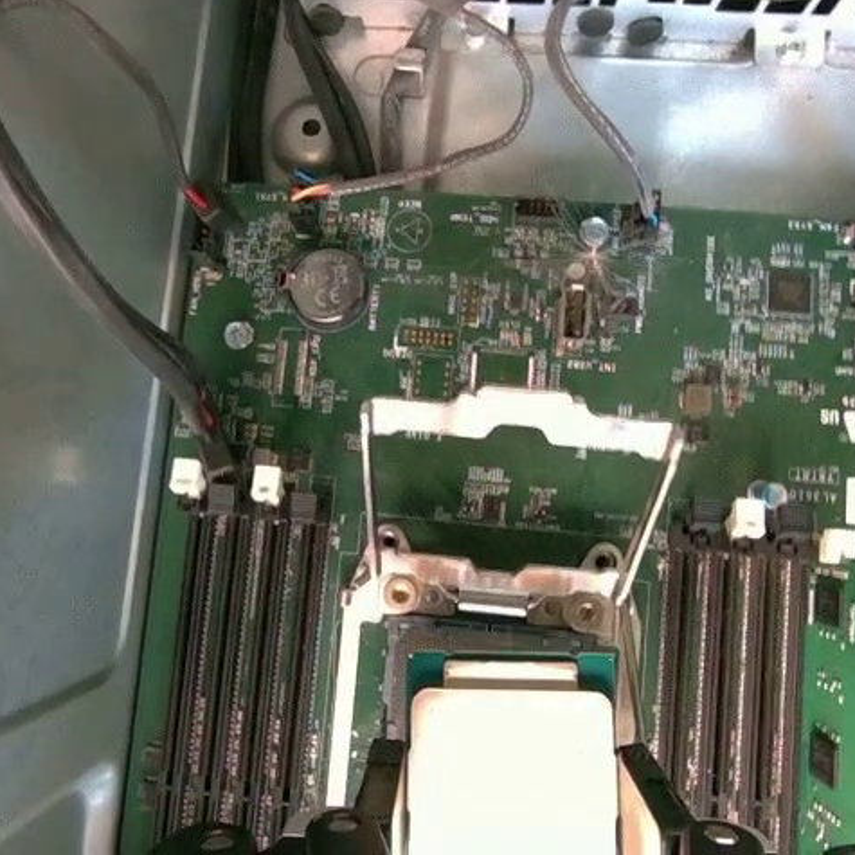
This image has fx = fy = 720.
1. In this picture, how far from the camera is the cpu cover?
A) 7.2 cm B) 2.1 cm C) 3.9 cm D) 13.4 cm
D) 13.4 cm
2. Please report the distance between the lens and the coin battery.
A) 32.8 cm B) 98.8 cm C) 56.9 cm D) 18.9 cm
D) 18.9 cm
3. The coin battery less wide than 1 cm?
A) Yes B) No
B) No
4. How far apart, point to point, are the cpu cover at pixel column 522, row 414 and the coin battery at pixel column 328, row 283?
A) 13.4 cm B) 22.7 cm C) 7.9 cm
C) 7.9 cm
